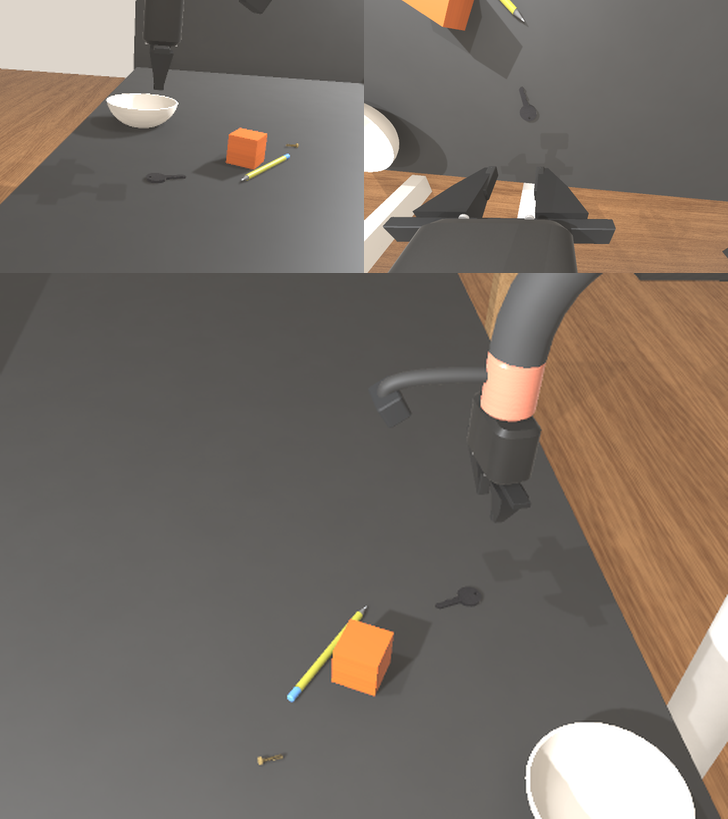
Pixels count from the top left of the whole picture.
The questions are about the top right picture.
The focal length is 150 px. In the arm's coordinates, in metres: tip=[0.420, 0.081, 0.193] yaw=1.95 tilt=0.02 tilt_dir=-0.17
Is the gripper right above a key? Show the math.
Key: pixel (527, 107)
Going straight down, the gripper lands at: (531, 115)
Gap right in the image: about -0.006 m
Gap up in the image: about 0.012 m
Image right, in the arm's axes = (cos(yaw), sin(yaw)) = (cos(1.95), sin(1.95)) = (-0.370, 0.929)
Image up, in the arm's axes = (-sin(yaw), cos(yaw)) = (-0.929, -0.370)
Move = gap right * image right + gap up * image up = -0.006 * (-0.370, 0.929) + 0.012 * (-0.929, -0.370) = (-0.009, -0.010) m
Target = tip + move = (0.420, 0.081) + (-0.009, -0.010) = (0.411, 0.071) m
Length of the move = sqrt((-0.009)^2 + (-0.010)^2) = 0.013 m
Lined up (within 0.02 m)? 0.013 < 0.02, so yes
